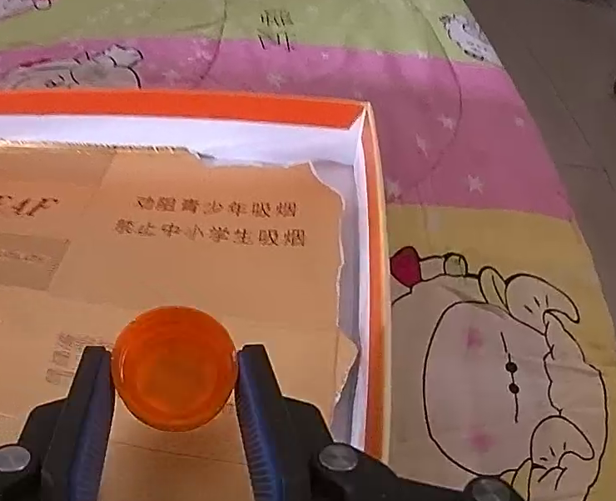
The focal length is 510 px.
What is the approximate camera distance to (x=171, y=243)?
0.609 feet

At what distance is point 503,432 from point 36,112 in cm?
23.3

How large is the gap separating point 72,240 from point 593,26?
216.0cm

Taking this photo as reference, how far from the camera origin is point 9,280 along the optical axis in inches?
6.54

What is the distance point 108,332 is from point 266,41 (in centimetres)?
21.3

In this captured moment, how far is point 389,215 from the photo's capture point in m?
0.21

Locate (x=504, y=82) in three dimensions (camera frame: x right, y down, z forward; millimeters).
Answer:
(128, -100, 293)

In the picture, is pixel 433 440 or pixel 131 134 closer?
pixel 433 440

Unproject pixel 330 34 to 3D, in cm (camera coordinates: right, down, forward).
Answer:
(2.0, -13.6, 30.9)

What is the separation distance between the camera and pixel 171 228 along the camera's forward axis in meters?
0.19

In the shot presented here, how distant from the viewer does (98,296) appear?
0.17 m

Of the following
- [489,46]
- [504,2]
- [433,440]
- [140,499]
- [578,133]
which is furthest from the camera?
[504,2]

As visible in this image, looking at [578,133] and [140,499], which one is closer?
[140,499]

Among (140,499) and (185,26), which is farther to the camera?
(185,26)

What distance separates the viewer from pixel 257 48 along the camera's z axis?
291 mm

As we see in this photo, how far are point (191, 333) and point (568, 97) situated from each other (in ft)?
4.89

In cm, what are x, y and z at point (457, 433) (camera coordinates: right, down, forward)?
(5.1, 5.8, 15.4)

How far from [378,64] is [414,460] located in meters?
0.22

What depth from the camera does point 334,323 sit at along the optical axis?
0.554 ft

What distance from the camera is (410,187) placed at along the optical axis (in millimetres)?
223

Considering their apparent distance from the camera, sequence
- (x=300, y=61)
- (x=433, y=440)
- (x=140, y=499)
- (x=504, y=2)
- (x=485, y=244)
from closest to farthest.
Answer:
(x=140, y=499) → (x=433, y=440) → (x=485, y=244) → (x=300, y=61) → (x=504, y=2)

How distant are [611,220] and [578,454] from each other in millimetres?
1047

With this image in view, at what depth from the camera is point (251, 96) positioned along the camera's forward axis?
0.20 m
